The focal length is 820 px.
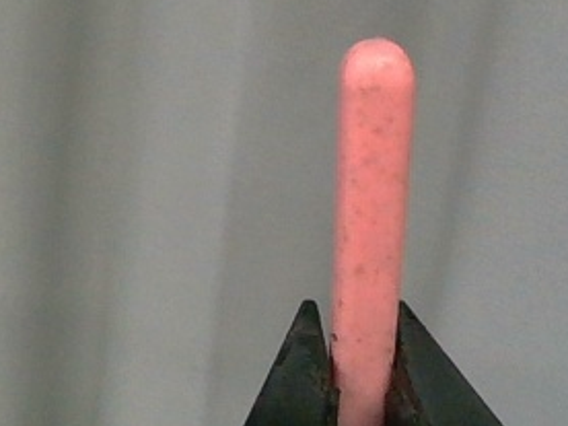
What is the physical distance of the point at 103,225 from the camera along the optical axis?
527 millimetres

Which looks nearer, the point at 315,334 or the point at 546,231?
the point at 315,334

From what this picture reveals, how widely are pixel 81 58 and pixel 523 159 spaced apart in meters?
0.258

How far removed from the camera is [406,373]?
8.6cm

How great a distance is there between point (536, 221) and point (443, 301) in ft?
0.240

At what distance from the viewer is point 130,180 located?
1.607ft

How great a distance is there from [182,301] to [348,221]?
0.414 metres

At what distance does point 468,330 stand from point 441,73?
5.67 inches

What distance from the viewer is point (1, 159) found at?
499 millimetres

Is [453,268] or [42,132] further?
[42,132]

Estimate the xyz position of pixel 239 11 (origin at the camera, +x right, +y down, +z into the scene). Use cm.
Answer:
(-2.2, -10.2, 40.6)

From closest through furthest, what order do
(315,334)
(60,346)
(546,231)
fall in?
(315,334) → (546,231) → (60,346)

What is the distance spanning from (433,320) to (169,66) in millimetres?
206

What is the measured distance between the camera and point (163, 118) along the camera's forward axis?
1.484 feet

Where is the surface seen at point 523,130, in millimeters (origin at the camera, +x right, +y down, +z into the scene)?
(120, -42, 413)

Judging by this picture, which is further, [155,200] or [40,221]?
[40,221]

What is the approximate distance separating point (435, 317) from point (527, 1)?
18.4cm

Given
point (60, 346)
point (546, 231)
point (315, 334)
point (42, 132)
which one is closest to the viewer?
point (315, 334)

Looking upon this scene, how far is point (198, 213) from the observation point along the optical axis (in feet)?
1.508

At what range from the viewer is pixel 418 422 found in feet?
0.259

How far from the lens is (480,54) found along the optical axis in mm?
412

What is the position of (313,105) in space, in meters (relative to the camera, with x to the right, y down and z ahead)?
(0.015, -0.056, 0.426)

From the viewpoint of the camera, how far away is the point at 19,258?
1.733 feet
